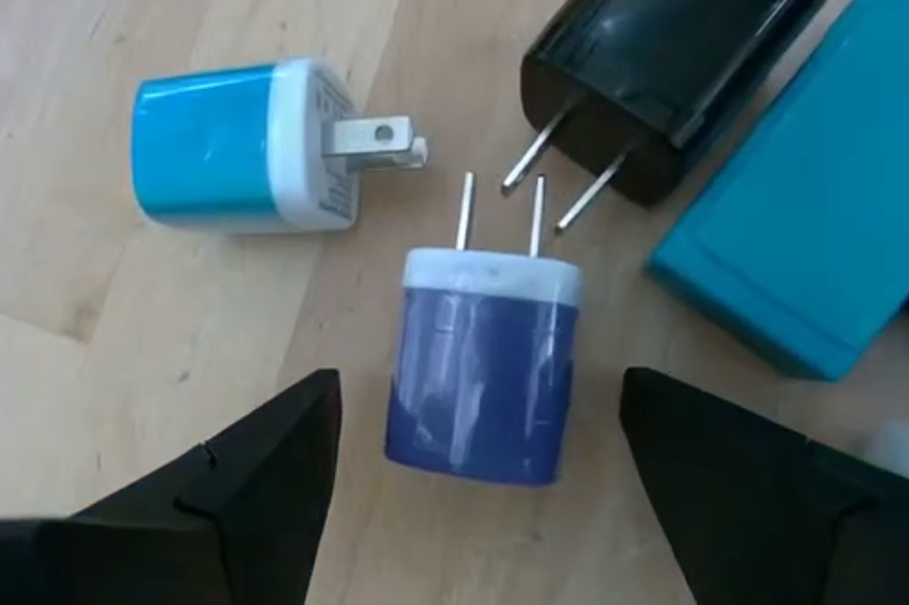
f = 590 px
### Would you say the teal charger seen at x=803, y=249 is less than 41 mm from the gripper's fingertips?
no

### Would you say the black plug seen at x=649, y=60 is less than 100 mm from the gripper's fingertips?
yes

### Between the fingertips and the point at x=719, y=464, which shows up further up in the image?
the fingertips

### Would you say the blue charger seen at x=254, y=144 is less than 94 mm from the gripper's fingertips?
yes

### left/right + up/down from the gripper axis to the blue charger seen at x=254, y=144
left: 40 mm, up: 44 mm

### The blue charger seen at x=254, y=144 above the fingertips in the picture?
yes

